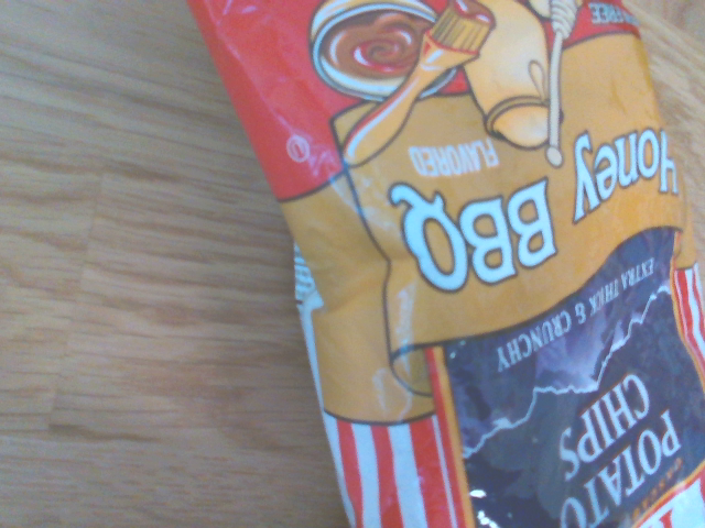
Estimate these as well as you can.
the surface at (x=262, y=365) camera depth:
14.0 cm
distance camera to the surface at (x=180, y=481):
12.9 cm
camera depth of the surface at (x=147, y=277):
13.0 cm
